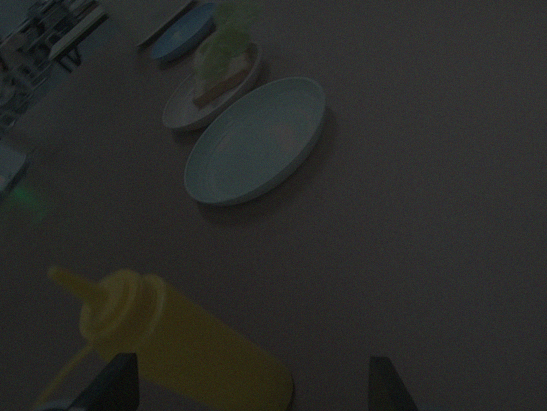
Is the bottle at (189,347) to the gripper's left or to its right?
left
